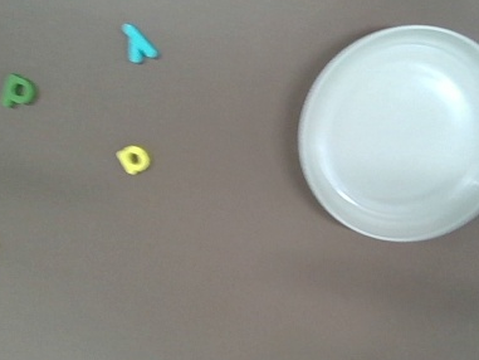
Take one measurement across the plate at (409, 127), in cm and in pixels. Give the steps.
True span ~ 19.9 cm
Edges: (409, 25), (409, 241)
Apparent span = 241 - 25 = 216 px
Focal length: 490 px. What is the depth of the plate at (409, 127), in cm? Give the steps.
Distance = focal length * true span / apparent span = 490 * 19.9 / 216 = 45.1 cm
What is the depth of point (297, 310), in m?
0.53
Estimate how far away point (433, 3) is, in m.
0.43
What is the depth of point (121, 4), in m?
0.43
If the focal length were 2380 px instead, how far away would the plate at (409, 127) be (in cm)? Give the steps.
Distance = focal length * true span / apparent span = 2380 * 19.9 / 216 = 219.3 cm
